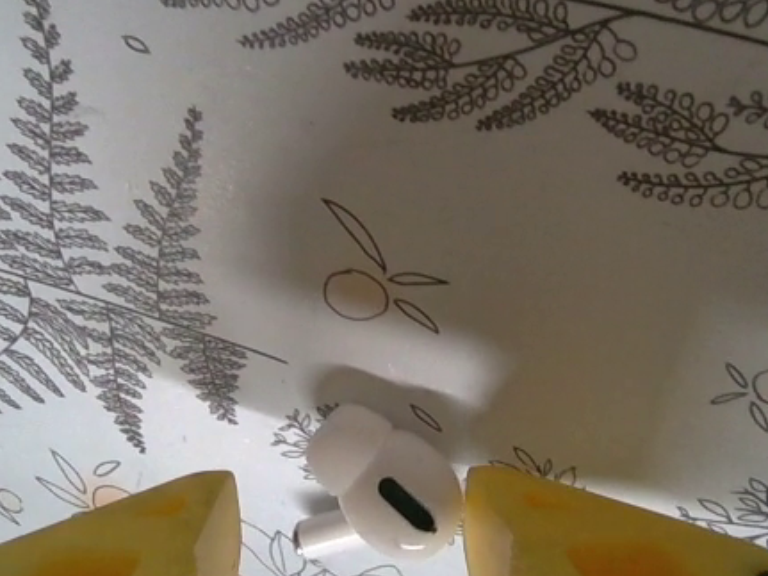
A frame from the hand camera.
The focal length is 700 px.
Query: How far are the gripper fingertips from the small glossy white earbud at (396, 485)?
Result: Roughly 0.6 cm.
